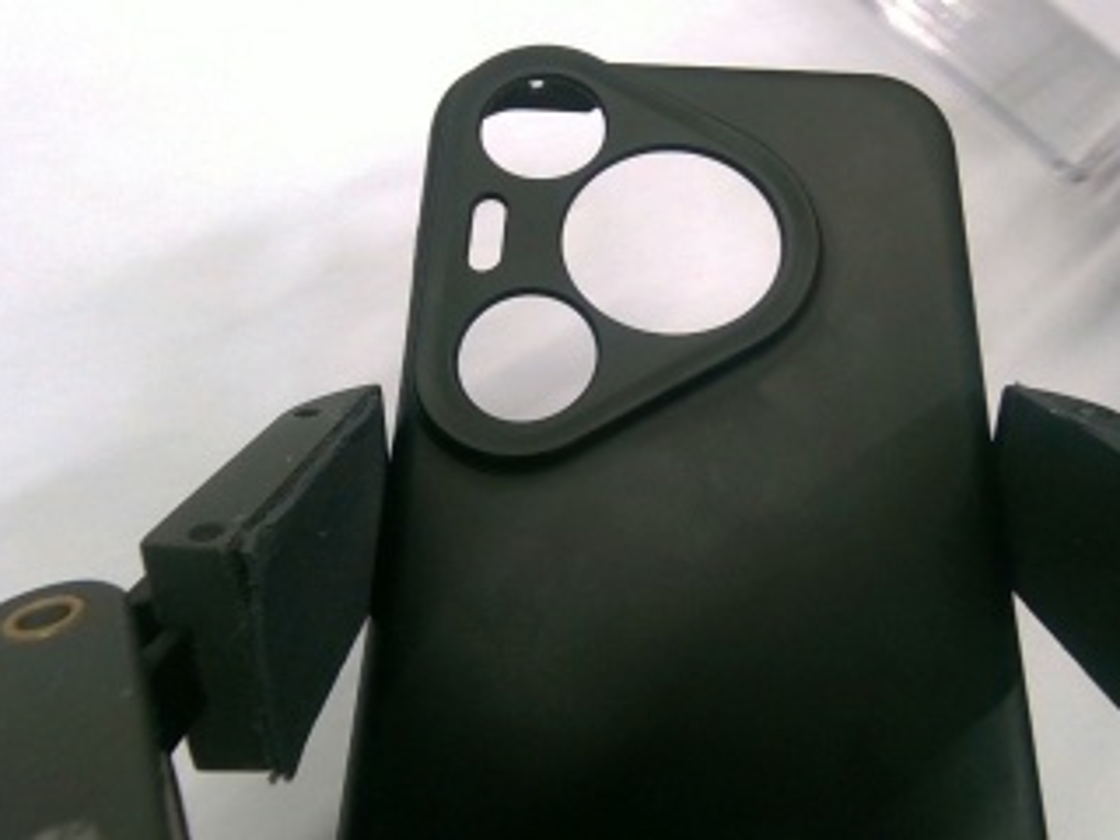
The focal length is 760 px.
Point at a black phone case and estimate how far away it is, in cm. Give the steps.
Pixel: (694, 635)
Edges: (397, 444), (988, 444)
Size in pixels = 988 - 397 = 591 px
Actual size ≈ 7.1 cm
Depth = focal length · actual size / size in pixels = 760 · 7.1 / 591 = 9.1 cm
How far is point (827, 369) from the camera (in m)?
0.092
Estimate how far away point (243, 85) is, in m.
0.196
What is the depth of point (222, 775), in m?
0.131
